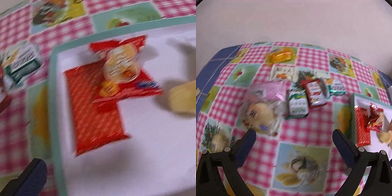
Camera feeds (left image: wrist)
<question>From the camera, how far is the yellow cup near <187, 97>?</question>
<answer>About 6.5 inches</answer>
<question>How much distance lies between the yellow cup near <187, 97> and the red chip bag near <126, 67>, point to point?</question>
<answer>About 2.7 inches</answer>
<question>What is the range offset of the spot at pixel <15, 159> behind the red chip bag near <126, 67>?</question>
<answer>About 1.4 inches</answer>
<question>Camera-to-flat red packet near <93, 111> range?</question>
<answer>About 8.0 inches</answer>
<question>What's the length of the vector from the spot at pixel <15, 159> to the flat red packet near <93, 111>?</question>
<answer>About 5.0 inches</answer>
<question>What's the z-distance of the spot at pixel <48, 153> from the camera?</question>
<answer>About 8.2 inches</answer>
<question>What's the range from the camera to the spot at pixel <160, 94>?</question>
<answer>About 8.1 inches</answer>
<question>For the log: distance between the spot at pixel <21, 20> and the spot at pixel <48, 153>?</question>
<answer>About 12.5 inches</answer>
